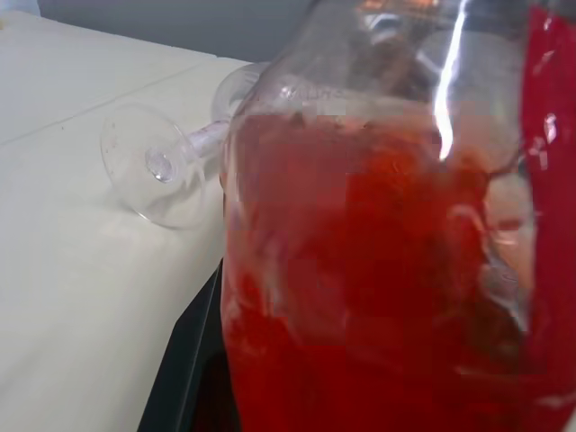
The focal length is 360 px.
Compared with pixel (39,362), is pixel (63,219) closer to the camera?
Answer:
no
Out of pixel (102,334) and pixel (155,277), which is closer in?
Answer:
pixel (102,334)
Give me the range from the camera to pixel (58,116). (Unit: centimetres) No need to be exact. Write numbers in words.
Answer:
thirty-three centimetres
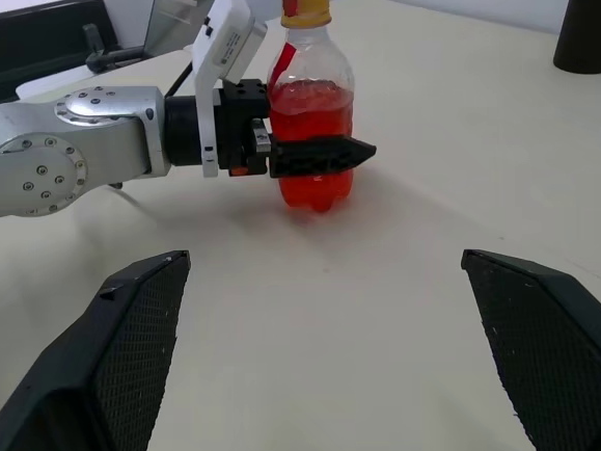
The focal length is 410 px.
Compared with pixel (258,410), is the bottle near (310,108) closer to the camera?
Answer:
no
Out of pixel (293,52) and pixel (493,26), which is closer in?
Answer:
pixel (293,52)
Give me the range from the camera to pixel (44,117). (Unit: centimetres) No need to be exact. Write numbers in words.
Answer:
twenty-four centimetres
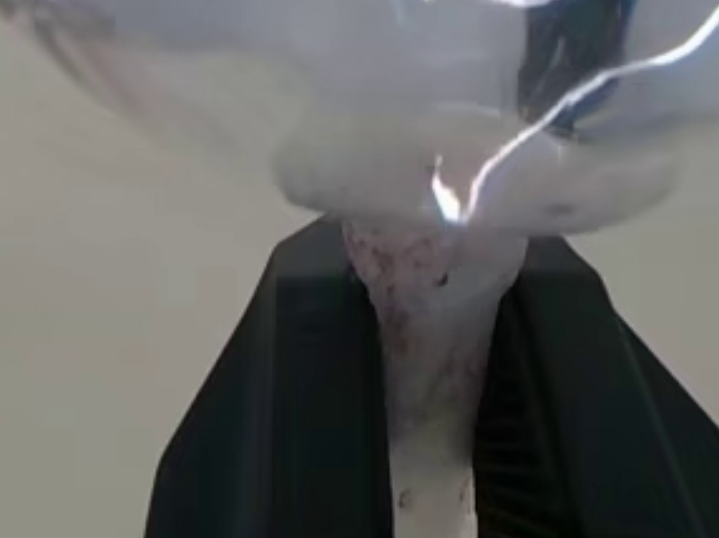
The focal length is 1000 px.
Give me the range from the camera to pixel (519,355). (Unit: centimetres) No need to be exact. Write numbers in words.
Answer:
seven centimetres
